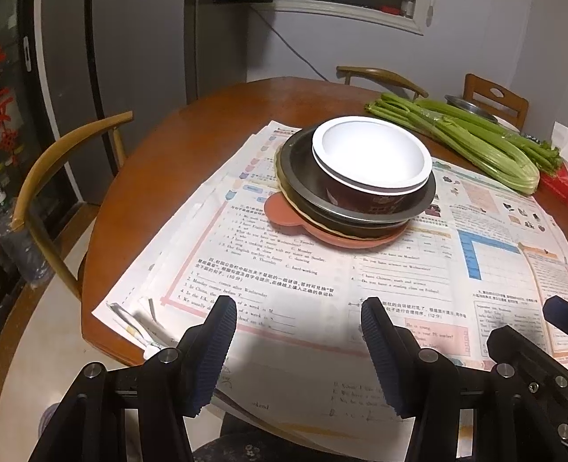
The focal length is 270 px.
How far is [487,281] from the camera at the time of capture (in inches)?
8.75

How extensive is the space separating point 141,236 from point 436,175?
40.3 cm

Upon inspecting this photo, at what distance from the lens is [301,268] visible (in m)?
0.231

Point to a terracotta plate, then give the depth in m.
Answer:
[306, 227], 0.231 m

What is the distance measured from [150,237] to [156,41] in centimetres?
85.2

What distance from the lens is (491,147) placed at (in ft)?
1.290

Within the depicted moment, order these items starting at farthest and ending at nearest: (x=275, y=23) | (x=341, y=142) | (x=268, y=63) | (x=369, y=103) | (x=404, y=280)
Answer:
(x=268, y=63)
(x=275, y=23)
(x=369, y=103)
(x=341, y=142)
(x=404, y=280)

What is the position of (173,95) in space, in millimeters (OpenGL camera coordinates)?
(-402, 481, -839)

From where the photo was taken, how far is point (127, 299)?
0.194 metres

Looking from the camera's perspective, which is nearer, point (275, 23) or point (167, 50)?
point (167, 50)

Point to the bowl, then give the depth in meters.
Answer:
(371, 157), 0.255 meters

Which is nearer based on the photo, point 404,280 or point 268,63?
point 404,280

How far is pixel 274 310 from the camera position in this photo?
7.91 inches

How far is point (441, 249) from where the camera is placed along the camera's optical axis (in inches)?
9.93

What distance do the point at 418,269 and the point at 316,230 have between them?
10.6cm

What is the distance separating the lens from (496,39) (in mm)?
865

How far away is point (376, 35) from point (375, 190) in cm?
137.4

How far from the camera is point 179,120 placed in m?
0.453

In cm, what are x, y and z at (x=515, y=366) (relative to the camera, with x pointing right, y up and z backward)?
(10.2, -6.2, -7.8)
